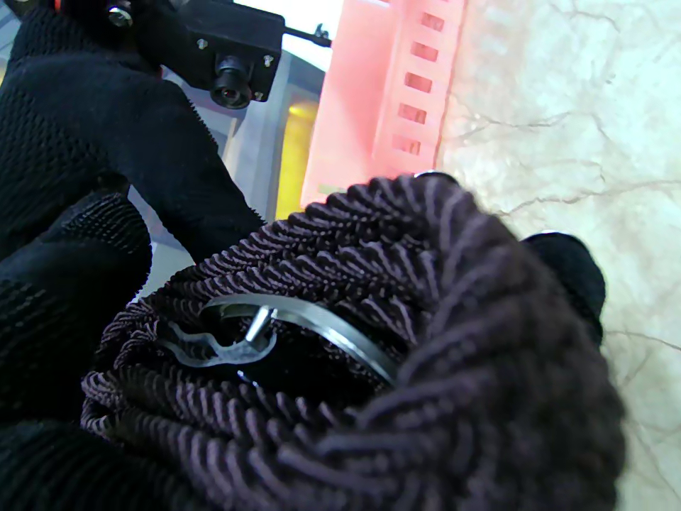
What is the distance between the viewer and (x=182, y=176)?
4.08 inches

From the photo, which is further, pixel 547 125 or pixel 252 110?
pixel 252 110

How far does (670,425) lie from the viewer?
133mm

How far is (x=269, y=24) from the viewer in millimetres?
166

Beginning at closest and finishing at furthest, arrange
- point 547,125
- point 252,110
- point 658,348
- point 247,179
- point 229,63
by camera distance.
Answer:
point 658,348 → point 229,63 → point 547,125 → point 247,179 → point 252,110

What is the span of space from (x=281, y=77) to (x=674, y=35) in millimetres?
853

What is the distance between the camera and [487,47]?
28.3 cm

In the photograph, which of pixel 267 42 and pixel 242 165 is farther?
pixel 242 165

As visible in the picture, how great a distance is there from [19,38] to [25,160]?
0.181ft

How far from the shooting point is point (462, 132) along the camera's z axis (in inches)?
11.39

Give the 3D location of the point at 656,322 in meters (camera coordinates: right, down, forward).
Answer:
(0.108, 0.023, 0.144)

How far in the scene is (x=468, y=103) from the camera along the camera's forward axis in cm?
29.0

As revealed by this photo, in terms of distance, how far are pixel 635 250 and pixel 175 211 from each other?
0.165 m

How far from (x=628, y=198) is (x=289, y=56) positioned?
928 mm

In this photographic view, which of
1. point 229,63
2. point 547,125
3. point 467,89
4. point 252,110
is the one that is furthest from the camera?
point 252,110

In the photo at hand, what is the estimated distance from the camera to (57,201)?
4.11 inches

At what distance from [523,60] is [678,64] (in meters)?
0.098

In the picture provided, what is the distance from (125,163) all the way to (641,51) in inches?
8.07

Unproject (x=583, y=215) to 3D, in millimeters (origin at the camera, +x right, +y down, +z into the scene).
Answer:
(104, -17, 181)

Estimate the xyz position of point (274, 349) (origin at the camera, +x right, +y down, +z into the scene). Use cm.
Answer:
(-1.3, 1.8, 7.2)

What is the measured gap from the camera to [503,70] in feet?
0.853

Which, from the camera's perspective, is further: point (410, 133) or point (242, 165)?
point (242, 165)

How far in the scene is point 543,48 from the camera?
230 millimetres
